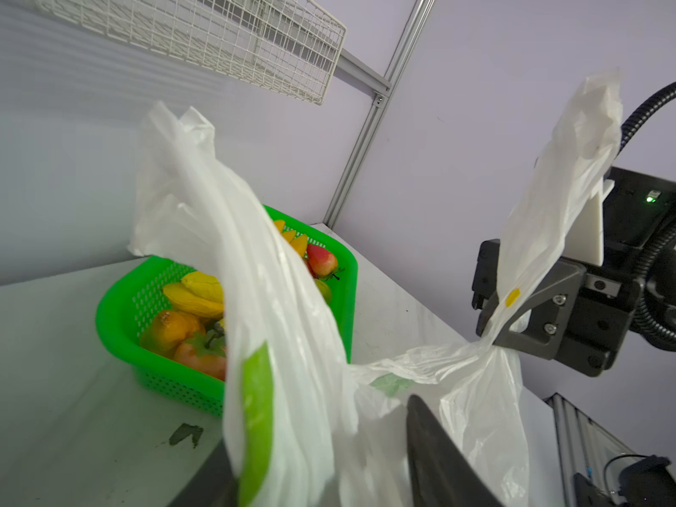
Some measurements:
Out of the spot at pixel (243, 382) and the spot at pixel (13, 356), which one is the farther away?
a. the spot at pixel (13, 356)
b. the spot at pixel (243, 382)
a. the spot at pixel (13, 356)
Please give distance of the spot at pixel (176, 392) from the spot at pixel (372, 275).
a. 24.2 centimetres
b. 52.8 centimetres
b. 52.8 centimetres
Give me the range from the camera to the spot at pixel (372, 275).
a. 16.5 centimetres
b. 75.7 centimetres
c. 35.4 centimetres
b. 75.7 centimetres
how far away is the spot at pixel (176, 392) from the camera in this shot
a. 16.9 centimetres
b. 30.6 centimetres
b. 30.6 centimetres
distance from camera to the spot at pixel (443, 101)?
a. 10.9 centimetres
b. 20.2 centimetres
c. 37.5 centimetres
d. 69.4 centimetres
d. 69.4 centimetres
please estimate depth for the spot at pixel (534, 122)
a. 251.4 centimetres
b. 123.7 centimetres
c. 60.8 centimetres
d. 511.2 centimetres
c. 60.8 centimetres
For this image, determine the depth of the spot at pixel (662, 402).
a. 58.5 centimetres
b. 100.9 centimetres
a. 58.5 centimetres
So how far is the spot at pixel (534, 122) from the spot at pixel (243, 382)?
a. 163.1 centimetres
b. 75.6 centimetres
c. 351.8 centimetres
b. 75.6 centimetres
